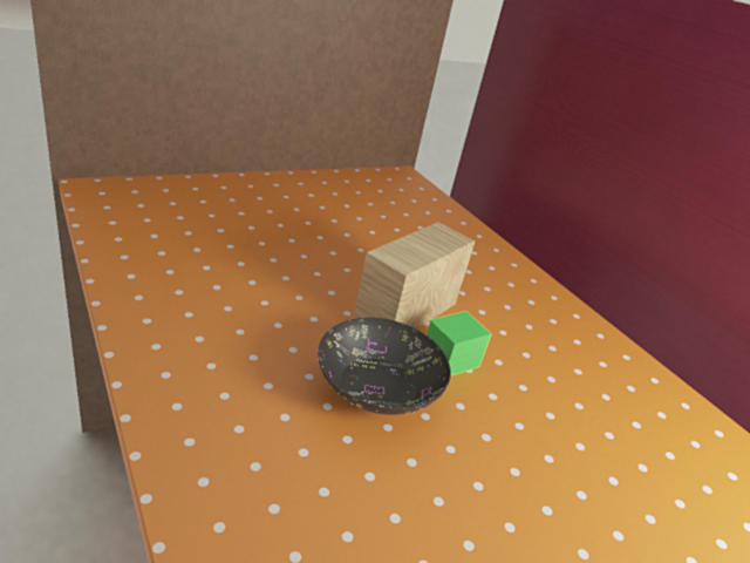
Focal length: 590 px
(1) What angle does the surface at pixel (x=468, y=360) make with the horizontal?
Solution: 90°
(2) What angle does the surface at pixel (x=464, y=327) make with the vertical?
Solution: 90°
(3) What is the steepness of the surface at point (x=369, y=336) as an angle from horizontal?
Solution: 50°
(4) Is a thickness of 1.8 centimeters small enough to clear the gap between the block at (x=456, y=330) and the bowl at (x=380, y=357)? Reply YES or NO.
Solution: NO
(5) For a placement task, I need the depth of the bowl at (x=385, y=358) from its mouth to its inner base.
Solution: 4.3 centimeters
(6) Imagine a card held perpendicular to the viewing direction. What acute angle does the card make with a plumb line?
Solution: 32°
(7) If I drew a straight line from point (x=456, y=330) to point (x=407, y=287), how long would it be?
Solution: 8.9 centimeters
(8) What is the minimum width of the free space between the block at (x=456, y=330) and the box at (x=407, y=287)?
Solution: 3.9 centimeters
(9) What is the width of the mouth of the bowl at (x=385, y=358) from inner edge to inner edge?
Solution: 16.8 centimeters
